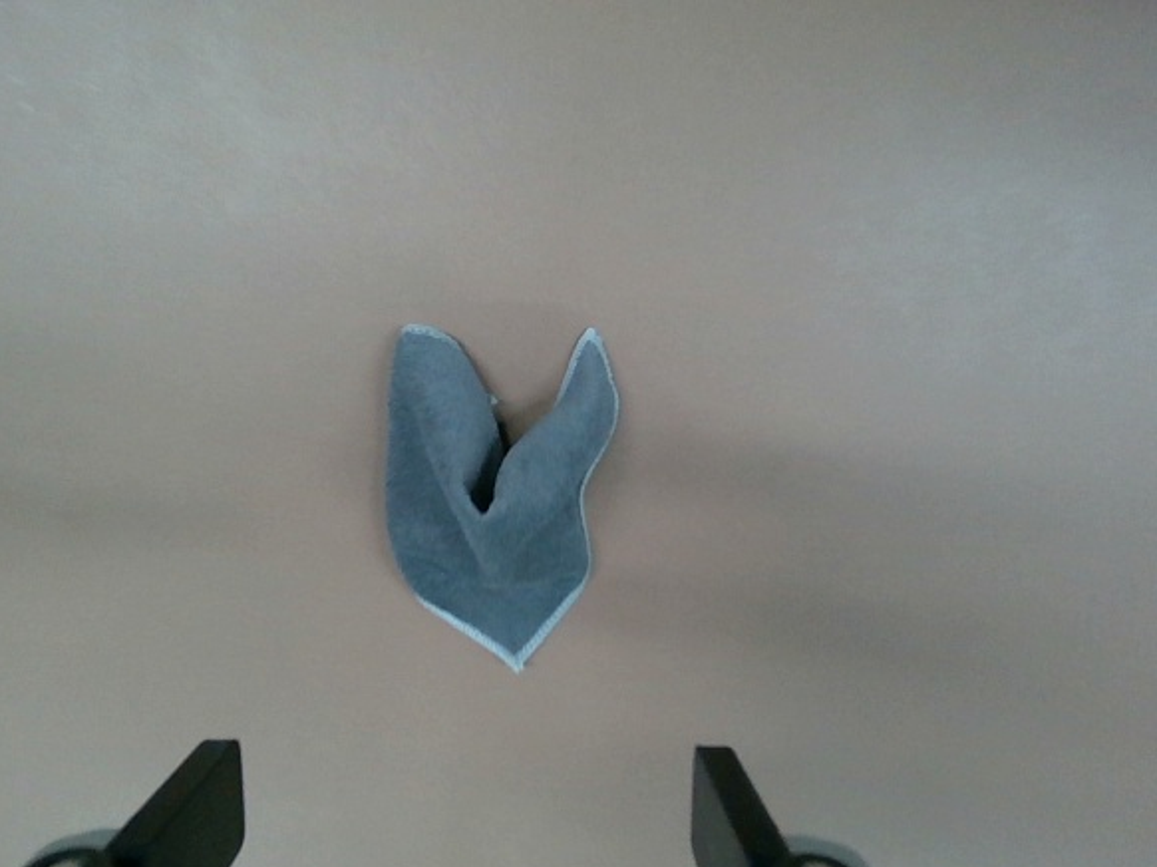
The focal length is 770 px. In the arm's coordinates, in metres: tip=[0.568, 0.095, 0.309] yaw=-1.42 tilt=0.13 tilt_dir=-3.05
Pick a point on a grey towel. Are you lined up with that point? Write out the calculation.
Grey towel: at (488, 521)
Going straight down, the gripper lands at: (503, 480)
Error right in the image ≈ -0.007 m
Error up in the image ≈ -0.016 m
Image right, in the arm's axes = (cos(yaw), sin(yaw)) = (cos(-1.42), sin(-1.42)) = (0.150, -0.989)
Image up, in the arm's axes = (-sin(yaw), cos(yaw)) = (0.989, 0.150)
Move = error right × image right + error up × image up = -0.007 × (0.150, -0.989) + (-0.016) × (0.989, 0.150) = (-0.017, 0.005) m
New position = tip + move = (0.568, 0.095) + (-0.017, 0.005) = (0.551, 0.100) m
Length of the move = √((-0.017)² + 0.005²) = 0.018 m
Lined up (within 0.02 m)? 0.018 < 0.02, so yes
